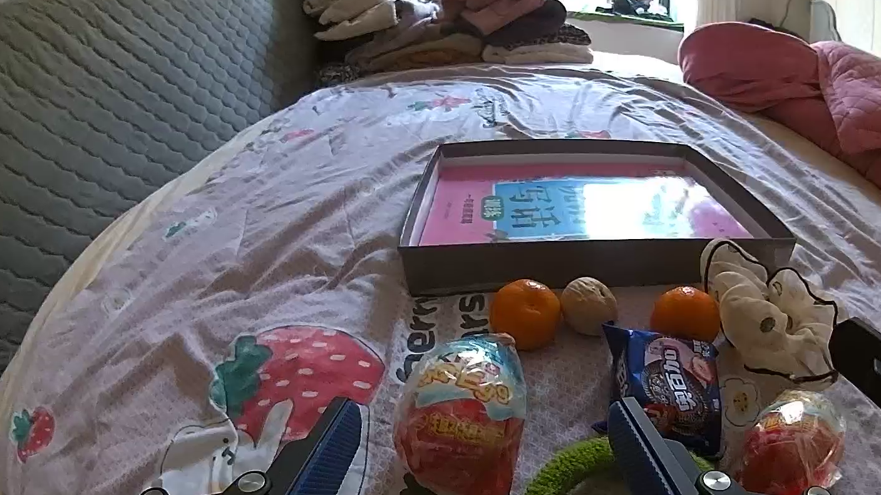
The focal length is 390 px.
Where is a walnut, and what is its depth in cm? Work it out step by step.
Location: (587, 303)
Edge pixels: (568, 283), (603, 324)
Size in pixels = √((603 - 568)² + (324 - 283)²) = 54 px
Real size ≈ 2.9 cm
Depth = focal length · real size / size in pixels = 390 · 2.9 / 54 = 20.9 cm
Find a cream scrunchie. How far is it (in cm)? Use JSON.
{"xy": [770, 321], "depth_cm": 15.5}
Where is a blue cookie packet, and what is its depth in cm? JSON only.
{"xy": [672, 383], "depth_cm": 16.1}
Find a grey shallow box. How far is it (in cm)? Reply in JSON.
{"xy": [558, 271], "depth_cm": 24.6}
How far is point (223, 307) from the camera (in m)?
0.235
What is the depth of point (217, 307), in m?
0.253
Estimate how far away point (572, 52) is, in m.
1.100
